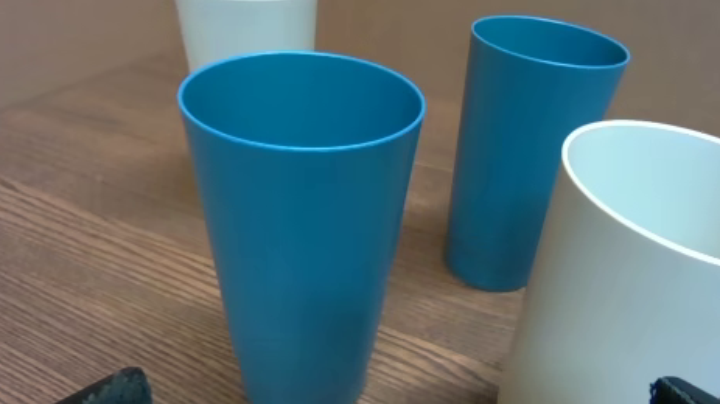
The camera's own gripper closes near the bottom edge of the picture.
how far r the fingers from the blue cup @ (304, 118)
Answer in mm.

168 millimeters

